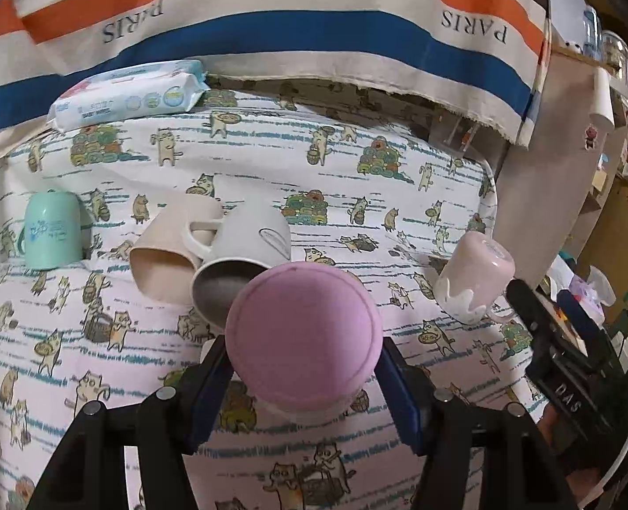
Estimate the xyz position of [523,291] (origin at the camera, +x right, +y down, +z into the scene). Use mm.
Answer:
(137, 21, 136)

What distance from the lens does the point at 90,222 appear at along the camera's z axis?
285 millimetres

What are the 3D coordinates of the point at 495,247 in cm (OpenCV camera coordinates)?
(22.3, -1.2, 28.0)

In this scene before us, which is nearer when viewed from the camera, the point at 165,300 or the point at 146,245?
the point at 146,245

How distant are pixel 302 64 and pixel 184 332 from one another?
0.357m

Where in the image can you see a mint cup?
(52, 229)

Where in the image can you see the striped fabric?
(303, 28)

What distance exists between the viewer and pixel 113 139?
240 mm

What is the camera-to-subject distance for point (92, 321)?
0.179 meters

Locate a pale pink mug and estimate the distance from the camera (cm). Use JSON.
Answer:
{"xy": [474, 280], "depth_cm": 26.9}

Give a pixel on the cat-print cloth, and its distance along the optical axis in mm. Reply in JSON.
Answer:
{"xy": [82, 337], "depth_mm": 165}

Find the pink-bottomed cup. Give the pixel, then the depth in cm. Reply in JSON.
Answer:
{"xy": [303, 333], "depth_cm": 9.7}

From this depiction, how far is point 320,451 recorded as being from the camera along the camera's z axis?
153 mm

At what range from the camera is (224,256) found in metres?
0.186

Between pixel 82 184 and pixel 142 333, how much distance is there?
22.9 centimetres

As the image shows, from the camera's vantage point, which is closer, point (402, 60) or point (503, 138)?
point (402, 60)

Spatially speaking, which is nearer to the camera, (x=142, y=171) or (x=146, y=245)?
(x=146, y=245)

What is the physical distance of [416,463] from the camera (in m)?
0.150

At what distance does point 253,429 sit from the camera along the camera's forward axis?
0.518 ft

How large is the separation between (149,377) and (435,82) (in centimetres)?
52.9

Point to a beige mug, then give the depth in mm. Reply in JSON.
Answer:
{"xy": [171, 249], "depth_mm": 193}

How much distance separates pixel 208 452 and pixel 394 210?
43.2 cm

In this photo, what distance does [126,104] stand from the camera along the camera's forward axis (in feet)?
0.728
